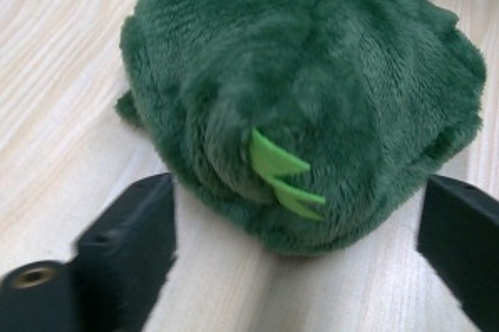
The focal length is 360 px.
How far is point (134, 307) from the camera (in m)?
0.073
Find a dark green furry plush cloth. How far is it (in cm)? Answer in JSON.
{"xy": [307, 76], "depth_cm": 12.0}
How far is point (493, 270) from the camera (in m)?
0.074
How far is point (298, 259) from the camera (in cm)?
16.3
